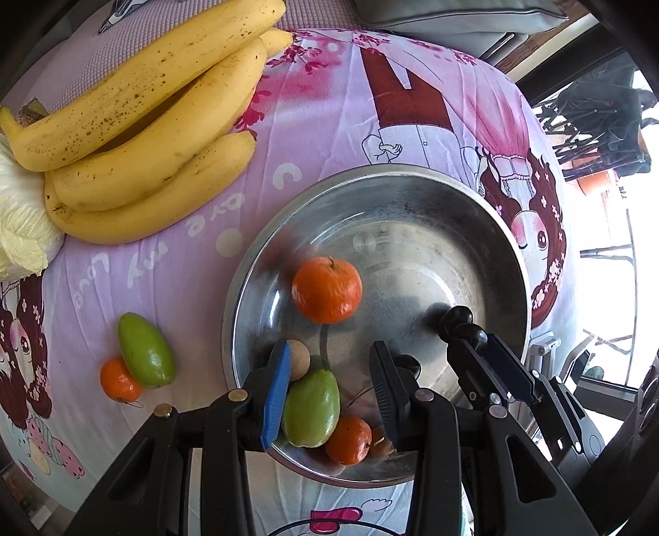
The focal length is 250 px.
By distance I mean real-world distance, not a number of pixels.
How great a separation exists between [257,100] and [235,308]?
0.17m

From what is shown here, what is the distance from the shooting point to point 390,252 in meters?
0.18

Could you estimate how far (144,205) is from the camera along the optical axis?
0.421 feet

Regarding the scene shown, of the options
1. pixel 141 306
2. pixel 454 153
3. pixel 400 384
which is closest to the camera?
pixel 400 384

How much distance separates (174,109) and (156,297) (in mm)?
127

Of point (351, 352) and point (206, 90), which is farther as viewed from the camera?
point (351, 352)

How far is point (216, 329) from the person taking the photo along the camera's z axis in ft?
0.52

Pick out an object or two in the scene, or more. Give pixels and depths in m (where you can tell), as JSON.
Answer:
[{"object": "printed bedsheet", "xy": [329, 136], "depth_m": 0.171}, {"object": "pale cabbage", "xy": [20, 215]}, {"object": "green fruit", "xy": [311, 407], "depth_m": 0.140}, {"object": "orange", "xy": [327, 289], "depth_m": 0.134}, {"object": "small brown fruit", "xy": [297, 360]}]

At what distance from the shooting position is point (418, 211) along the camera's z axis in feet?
0.56

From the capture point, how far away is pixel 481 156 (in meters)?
0.19

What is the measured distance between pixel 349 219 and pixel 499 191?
162 millimetres

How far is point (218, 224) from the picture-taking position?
15.8 cm

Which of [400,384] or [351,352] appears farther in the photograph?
[351,352]

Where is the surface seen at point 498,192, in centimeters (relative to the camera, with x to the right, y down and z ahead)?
(16.5, -8.8, 19.2)

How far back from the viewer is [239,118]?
0.533 ft

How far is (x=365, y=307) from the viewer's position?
0.579ft

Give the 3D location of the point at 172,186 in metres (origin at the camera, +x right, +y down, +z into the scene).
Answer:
(-0.101, -0.063, 0.132)

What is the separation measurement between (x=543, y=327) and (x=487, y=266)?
0.442 ft
